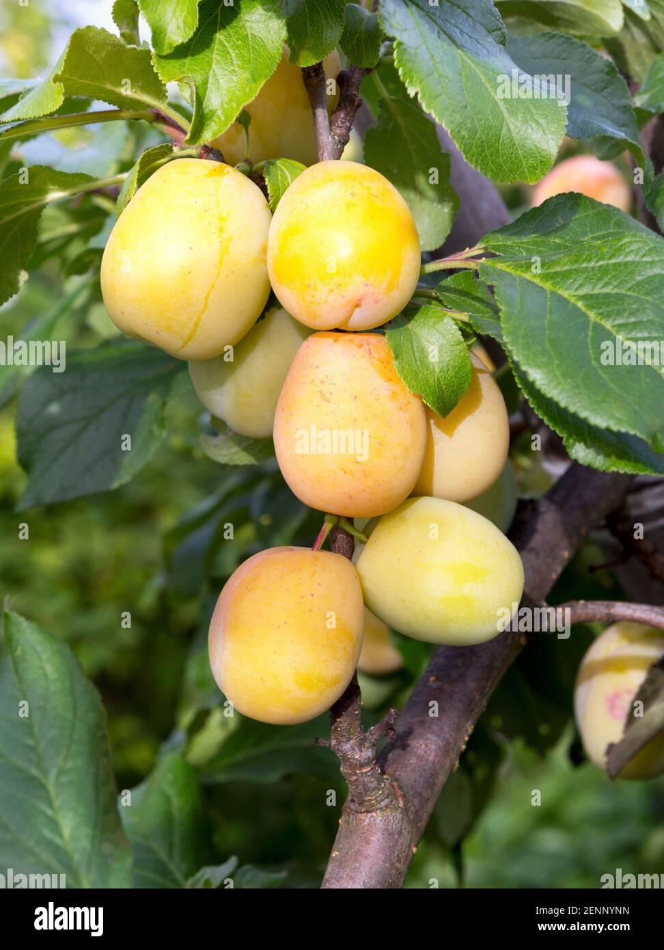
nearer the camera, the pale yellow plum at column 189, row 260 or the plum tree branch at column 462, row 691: The pale yellow plum.
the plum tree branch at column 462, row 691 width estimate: 0.018 meters.
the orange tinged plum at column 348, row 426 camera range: 0.307 meters.
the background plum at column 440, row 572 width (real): 0.037 meters.
